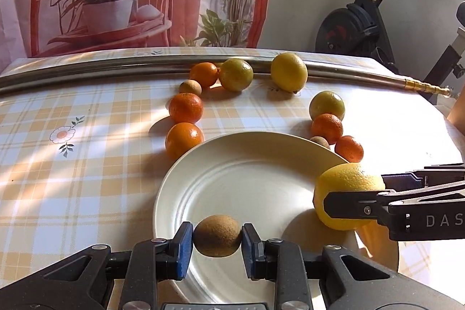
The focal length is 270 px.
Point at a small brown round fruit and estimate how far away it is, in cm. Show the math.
Pixel: (217, 233)
Endpoints: (216, 214), (216, 256)
Apparent span = 256 - 214 = 42 px
Real span ≈ 2.3 cm
Depth = focal length × real span / apparent span = 270 × 2.3 / 42 = 14.8 cm
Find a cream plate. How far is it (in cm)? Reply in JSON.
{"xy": [255, 177], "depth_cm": 24.4}
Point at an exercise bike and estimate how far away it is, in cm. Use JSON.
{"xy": [355, 31], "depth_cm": 106.3}
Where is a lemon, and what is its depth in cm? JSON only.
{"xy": [289, 73], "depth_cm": 35.7}
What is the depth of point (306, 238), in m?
0.202
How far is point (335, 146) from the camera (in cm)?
27.3
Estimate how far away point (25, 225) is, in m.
0.182
